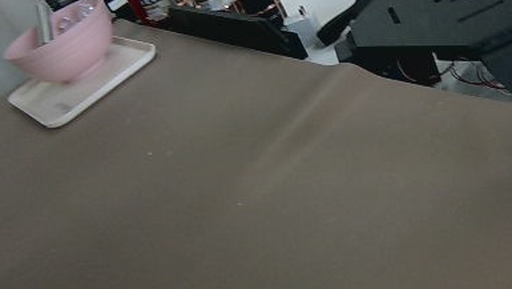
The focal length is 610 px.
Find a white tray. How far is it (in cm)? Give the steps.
Location: (52, 103)
Edge pixels: (26, 112), (154, 46)
Span in the image = sqrt((154 - 26)^2 + (112 - 46)^2) = 144 px
Actual span: about 25.7 cm
Depth = focal length * actual span / span in the image = 610 * 25.7 / 144 = 108.9 cm
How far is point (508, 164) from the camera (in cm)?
49.6
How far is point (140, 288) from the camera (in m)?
0.57
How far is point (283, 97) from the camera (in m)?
0.75
